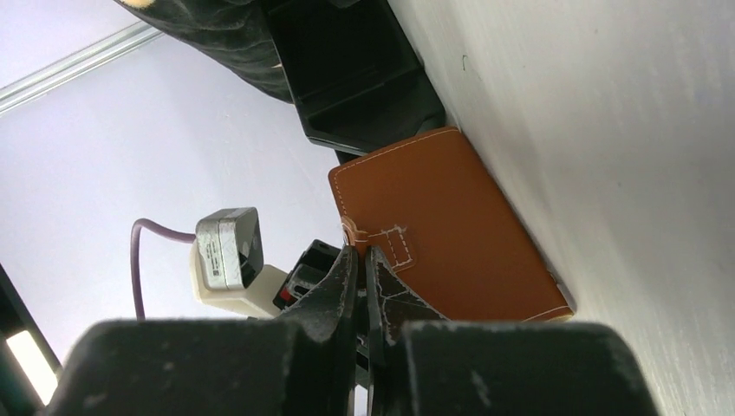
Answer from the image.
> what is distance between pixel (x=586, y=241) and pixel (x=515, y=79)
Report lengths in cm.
5.0 cm.
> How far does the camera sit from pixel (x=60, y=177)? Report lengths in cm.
75.7 cm.
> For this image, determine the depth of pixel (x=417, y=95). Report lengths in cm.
21.4 cm.
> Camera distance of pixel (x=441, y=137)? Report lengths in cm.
18.0 cm.
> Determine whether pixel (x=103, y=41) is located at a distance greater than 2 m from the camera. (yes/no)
No.
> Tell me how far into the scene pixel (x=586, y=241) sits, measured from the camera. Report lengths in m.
0.105 m.
